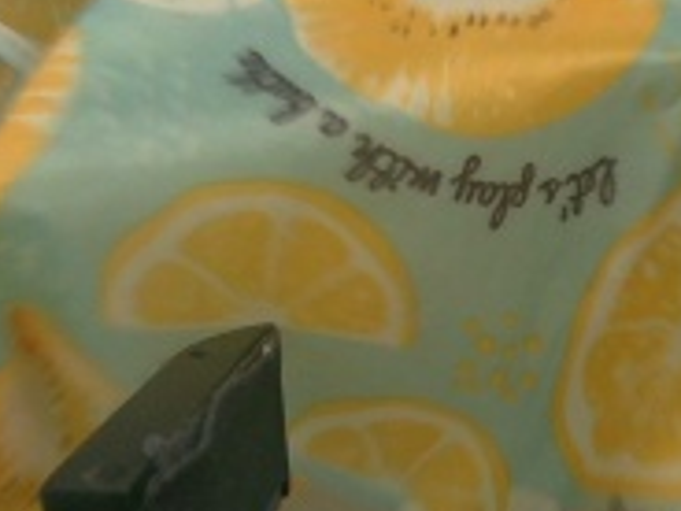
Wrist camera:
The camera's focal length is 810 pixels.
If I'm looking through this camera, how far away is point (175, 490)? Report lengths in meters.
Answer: 0.072
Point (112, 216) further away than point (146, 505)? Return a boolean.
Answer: True
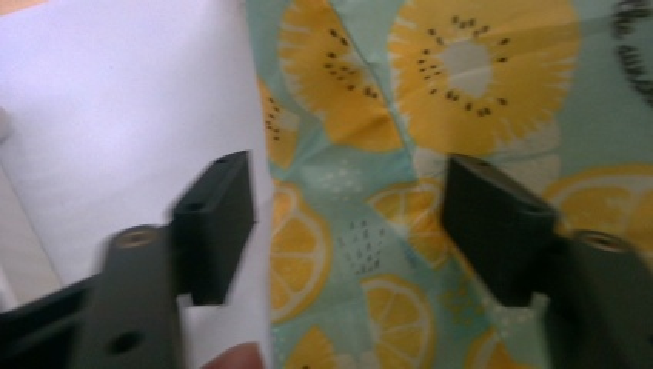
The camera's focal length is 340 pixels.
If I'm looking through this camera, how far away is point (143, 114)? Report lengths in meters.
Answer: 0.139
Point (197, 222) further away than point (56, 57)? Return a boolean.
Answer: False
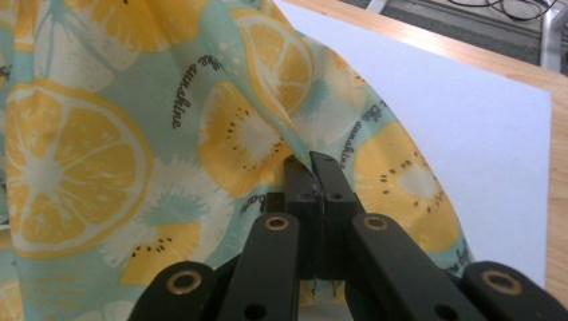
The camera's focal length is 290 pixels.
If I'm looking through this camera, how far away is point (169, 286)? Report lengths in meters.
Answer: 0.056
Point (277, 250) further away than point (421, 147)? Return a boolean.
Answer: False
